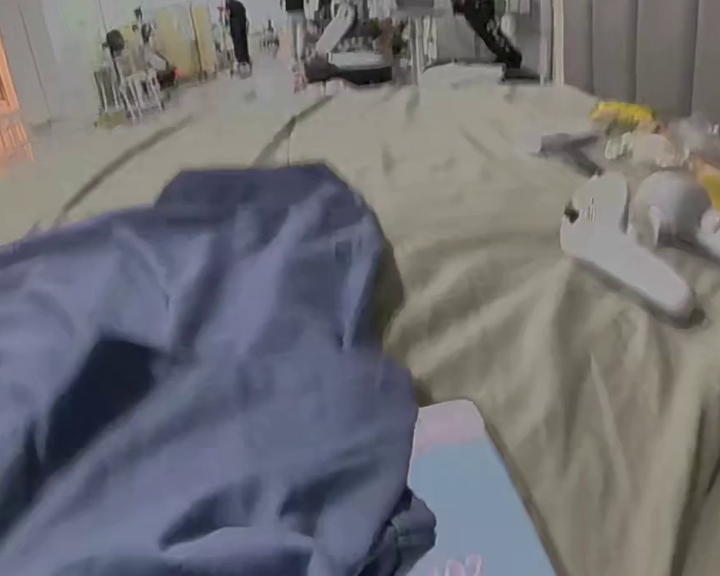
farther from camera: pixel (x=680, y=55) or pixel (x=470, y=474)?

pixel (x=680, y=55)

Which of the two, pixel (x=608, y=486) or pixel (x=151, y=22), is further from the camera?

pixel (x=151, y=22)

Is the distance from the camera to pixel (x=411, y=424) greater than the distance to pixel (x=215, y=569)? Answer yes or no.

Yes

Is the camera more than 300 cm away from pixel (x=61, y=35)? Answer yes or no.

Yes

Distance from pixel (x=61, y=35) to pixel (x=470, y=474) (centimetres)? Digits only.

803.8

